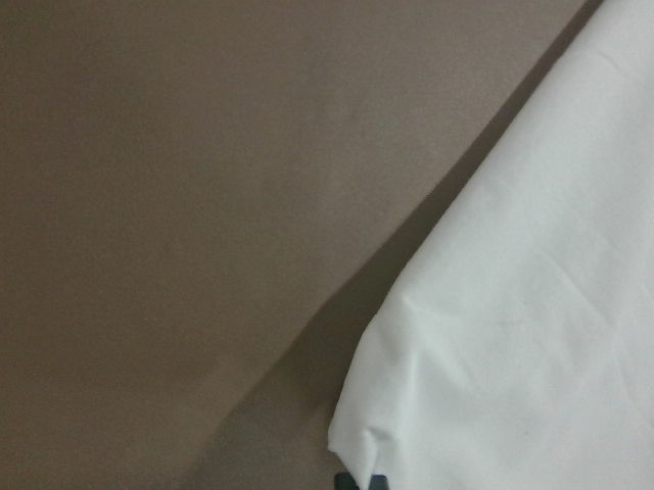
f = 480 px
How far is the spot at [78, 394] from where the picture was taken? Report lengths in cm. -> roughly 14cm
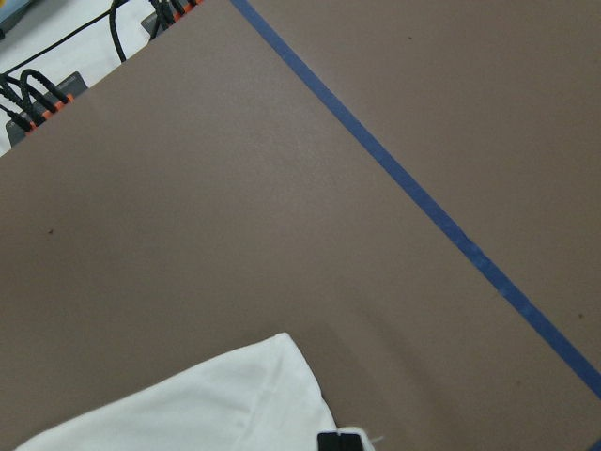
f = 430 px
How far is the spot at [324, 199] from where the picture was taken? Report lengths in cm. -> roughly 29cm
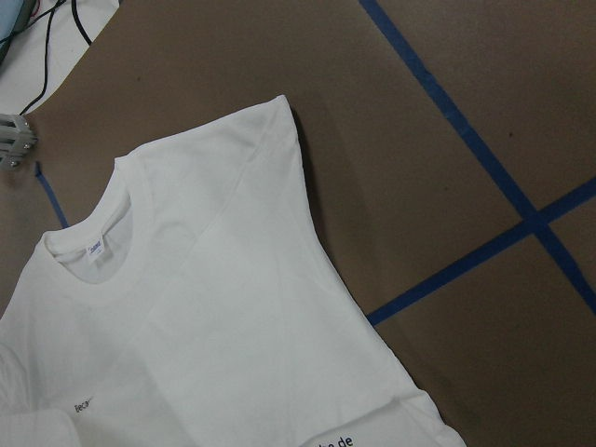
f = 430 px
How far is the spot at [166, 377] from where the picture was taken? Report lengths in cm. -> roughly 43cm
